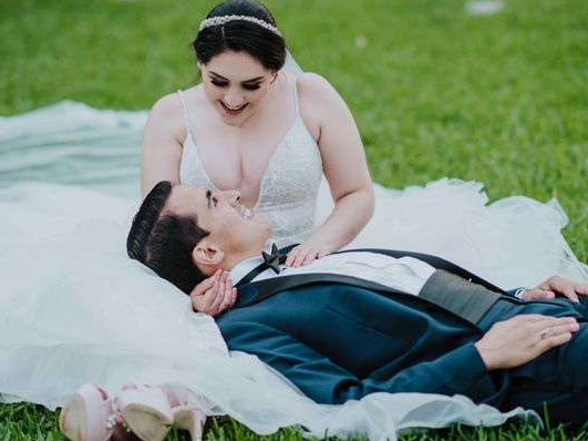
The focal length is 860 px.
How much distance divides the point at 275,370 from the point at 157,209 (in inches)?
31.7

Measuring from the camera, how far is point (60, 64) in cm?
906

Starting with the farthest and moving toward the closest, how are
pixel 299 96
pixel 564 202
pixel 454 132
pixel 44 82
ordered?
pixel 44 82 > pixel 454 132 > pixel 564 202 > pixel 299 96

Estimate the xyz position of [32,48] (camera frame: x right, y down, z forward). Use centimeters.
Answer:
(-298, -196, 980)

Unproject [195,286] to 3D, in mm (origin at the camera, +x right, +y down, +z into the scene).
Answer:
(-392, 262, 3418)

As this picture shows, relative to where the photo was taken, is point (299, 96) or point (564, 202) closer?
point (299, 96)

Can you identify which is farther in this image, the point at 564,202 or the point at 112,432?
the point at 564,202

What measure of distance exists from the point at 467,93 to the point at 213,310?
485cm

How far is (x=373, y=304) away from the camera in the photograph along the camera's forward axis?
3054mm

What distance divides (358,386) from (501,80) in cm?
540

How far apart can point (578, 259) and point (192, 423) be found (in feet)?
7.88

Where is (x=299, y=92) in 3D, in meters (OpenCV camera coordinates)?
(0.03, -0.61, 4.07)

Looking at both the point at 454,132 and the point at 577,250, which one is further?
the point at 454,132

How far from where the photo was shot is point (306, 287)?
10.4ft

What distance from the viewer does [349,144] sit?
4.00 meters

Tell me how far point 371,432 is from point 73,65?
7.06 meters

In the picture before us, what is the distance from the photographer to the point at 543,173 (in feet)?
18.5

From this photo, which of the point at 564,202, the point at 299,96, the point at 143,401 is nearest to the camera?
the point at 143,401

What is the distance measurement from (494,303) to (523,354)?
352 millimetres

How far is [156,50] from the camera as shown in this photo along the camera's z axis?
9.48 meters

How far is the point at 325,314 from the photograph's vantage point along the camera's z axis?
309 centimetres

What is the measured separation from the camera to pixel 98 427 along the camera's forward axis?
2.73m

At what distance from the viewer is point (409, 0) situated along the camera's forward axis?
37.4 ft
